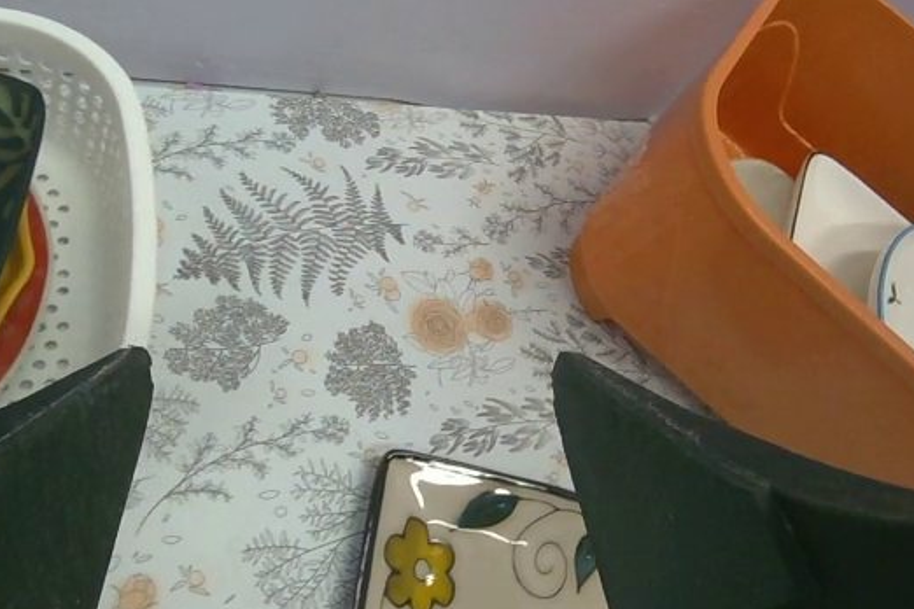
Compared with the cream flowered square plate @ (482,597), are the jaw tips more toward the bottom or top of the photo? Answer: top
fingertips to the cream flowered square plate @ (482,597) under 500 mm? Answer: yes
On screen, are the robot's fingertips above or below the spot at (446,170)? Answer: below
